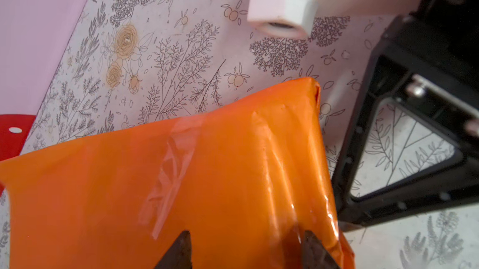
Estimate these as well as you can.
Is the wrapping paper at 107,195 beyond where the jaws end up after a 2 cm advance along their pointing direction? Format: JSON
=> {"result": true}
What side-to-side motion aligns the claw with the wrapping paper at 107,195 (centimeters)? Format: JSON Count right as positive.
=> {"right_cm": -9.2}
